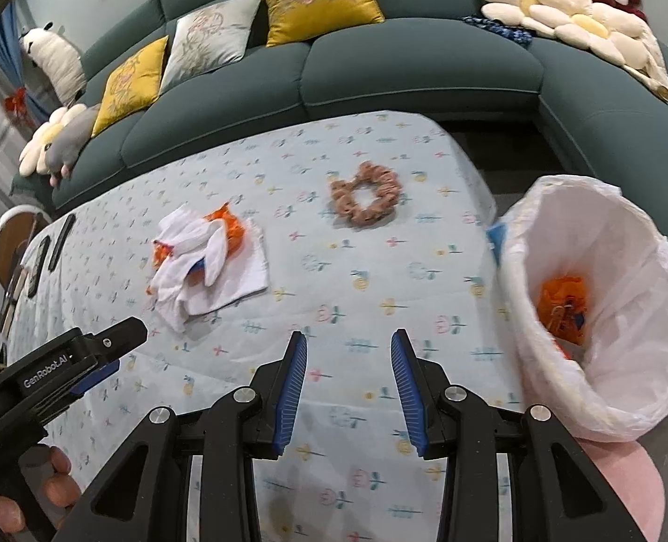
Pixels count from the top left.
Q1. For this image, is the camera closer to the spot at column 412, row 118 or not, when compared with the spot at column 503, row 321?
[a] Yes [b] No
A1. [b]

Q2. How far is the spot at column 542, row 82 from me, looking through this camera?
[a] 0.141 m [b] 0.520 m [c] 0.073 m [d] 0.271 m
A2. [b]

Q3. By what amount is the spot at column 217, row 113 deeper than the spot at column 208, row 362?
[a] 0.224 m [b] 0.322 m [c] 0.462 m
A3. [c]

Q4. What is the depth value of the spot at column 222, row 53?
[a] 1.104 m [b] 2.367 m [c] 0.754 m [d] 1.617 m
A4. [c]

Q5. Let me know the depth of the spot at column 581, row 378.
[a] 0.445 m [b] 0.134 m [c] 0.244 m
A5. [b]

